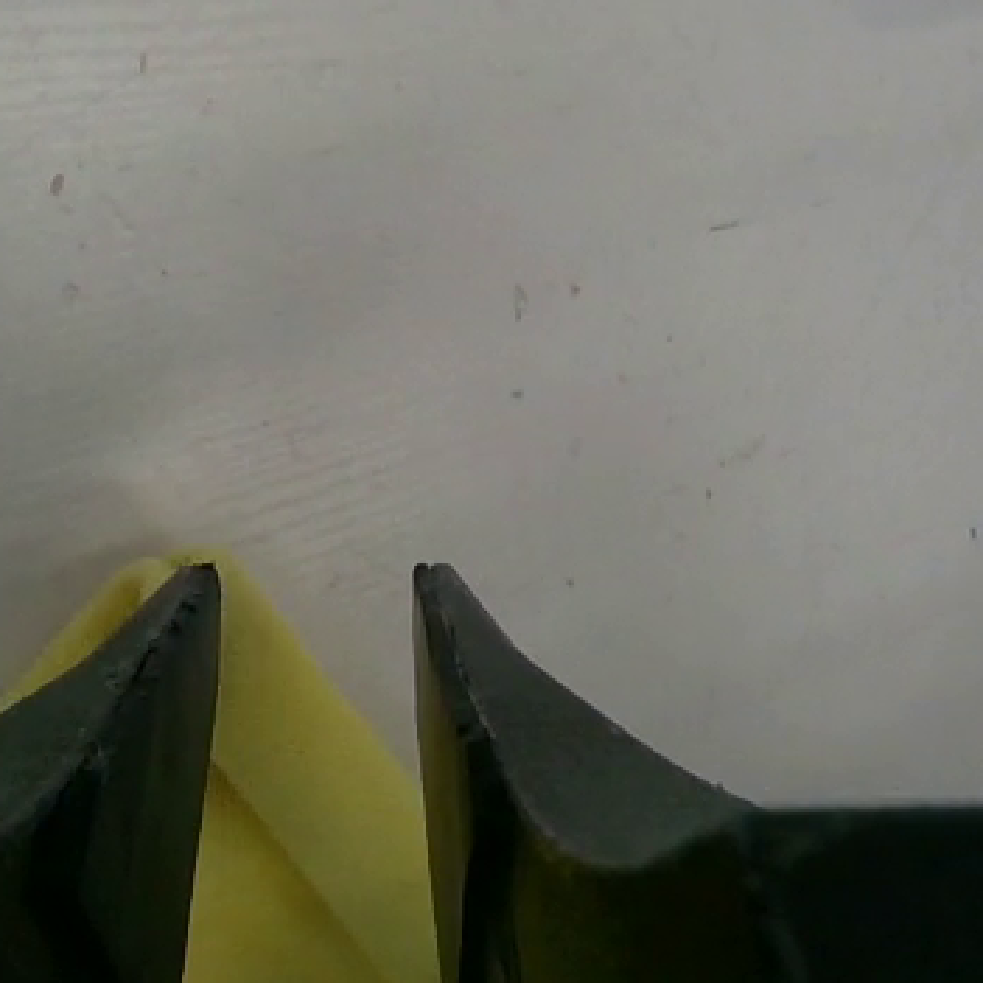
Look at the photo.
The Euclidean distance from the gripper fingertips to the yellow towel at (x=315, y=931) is 11cm.
